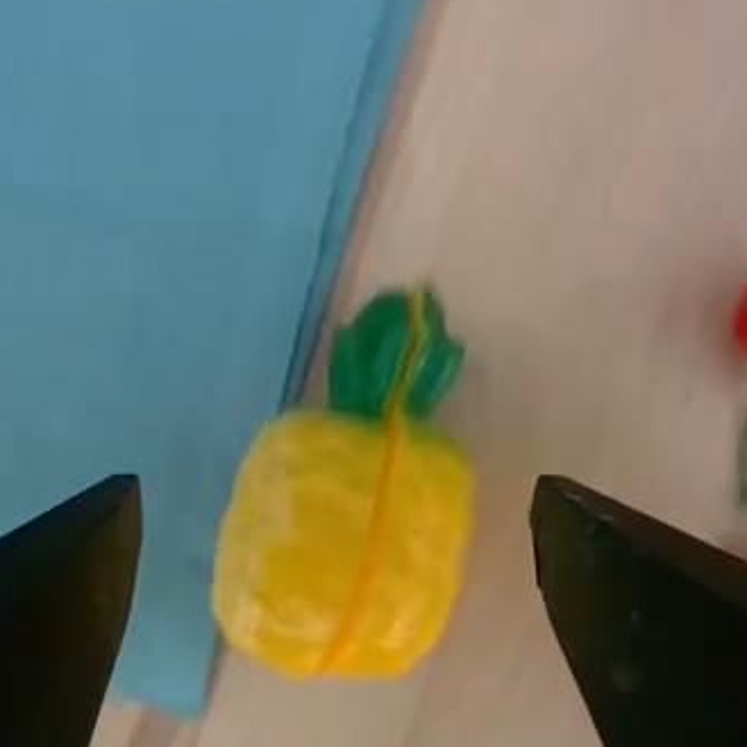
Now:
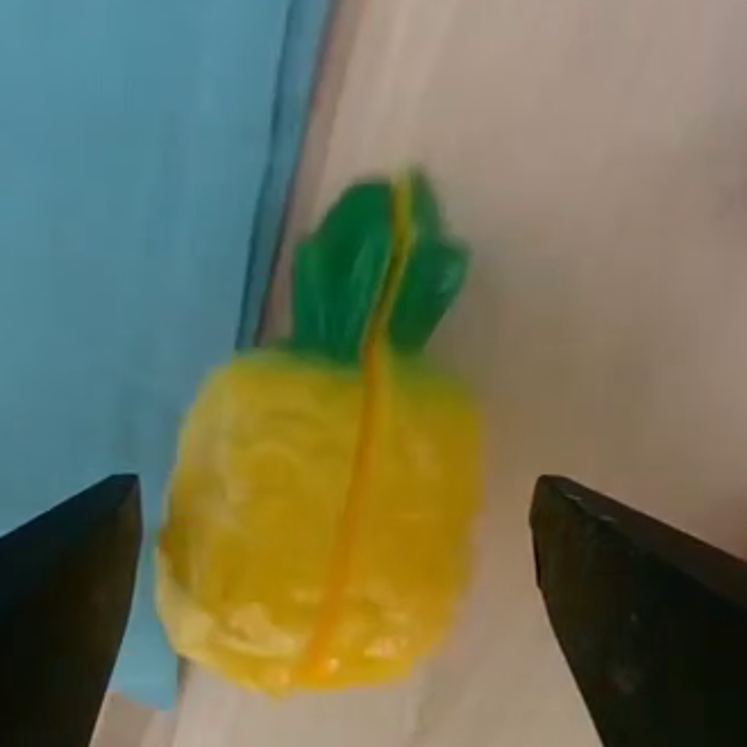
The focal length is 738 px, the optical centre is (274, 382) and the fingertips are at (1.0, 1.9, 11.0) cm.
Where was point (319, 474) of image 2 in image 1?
[350, 500]
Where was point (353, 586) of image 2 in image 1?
[374, 585]
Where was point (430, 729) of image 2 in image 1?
[422, 736]
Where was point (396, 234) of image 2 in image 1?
[412, 329]
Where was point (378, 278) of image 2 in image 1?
[397, 361]
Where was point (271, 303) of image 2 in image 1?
[307, 384]
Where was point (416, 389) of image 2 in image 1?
[424, 446]
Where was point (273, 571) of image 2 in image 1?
[313, 570]
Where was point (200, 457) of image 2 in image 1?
[261, 481]
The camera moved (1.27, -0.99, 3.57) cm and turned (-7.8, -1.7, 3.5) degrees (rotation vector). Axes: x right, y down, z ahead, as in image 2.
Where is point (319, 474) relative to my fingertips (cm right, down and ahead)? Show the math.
Same point in image 1: (350, 500)
Lens distortion: small
With the camera's turn undone = (350, 500) rotated by (7.8, 1.7, -3.5) degrees = (375, 393)
Shift in y = 393 − 474 = -81 px
Pixels from centre = 393 − 382 = 11 px
Depth = (focal length × move down − pixels from centre × move ahead) ÷ shift = (738 × (-0.99) − 11 × 3.57) ÷ (-81) = (-730.62 − 39.27) ÷ (-81) = -769.89 ÷ (-81) = 9.5 cm
Right of the camera = (x − centre x) × depth ÷ focal length = (319 − 274) × 9.5 ÷ 738 = 0.6 cm
Down from the camera = (y − centre y) × depth ÷ focal length = (474 − 382) × 9.5 ÷ 738 = 1.2 cm
Offset = (right, down, depth) − fingertips = (0.6, 1.2, 9.5) − (1.0, 1.9, 11.0) = (-0.4, -0.7, -1.5) cm
If I closed now, would that point be between the fingertips? maybe
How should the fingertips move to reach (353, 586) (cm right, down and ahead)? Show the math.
Same point in image 1: (374, 585)
Lens distortion: small
With the camera's turn undone = (374, 585) rotated by (7.8, 1.7, -3.5) degrees = (402, 474)
Shift in y = 474 − 586 = -112 px
Pixels from centre = 474 − 382 = 92 px
Depth = (focal length × move down − pixels from centre × move ahead) ÷ shift = (738 × (-0.99) − 92 × 3.57) ÷ (-112) = (-730.62 − 328.44) ÷ (-112) = -1059.06 ÷ (-112) = 9.5 cm
Right of the camera = (x − centre x) × depth ÷ focal length = (353 − 274) × 9.5 ÷ 738 = 1.0 cm
Down from the camera = (y − centre y) × depth ÷ focal length = (586 − 382) × 9.5 ÷ 738 = 2.6 cm
Offset = (right, down, depth) − fingertips = (1.0, 2.6, 9.5) − (1.0, 1.9, 11.0) = (0.0, 0.7, -1.5) cm
If I closed now, would that point be between the fingertips? yes
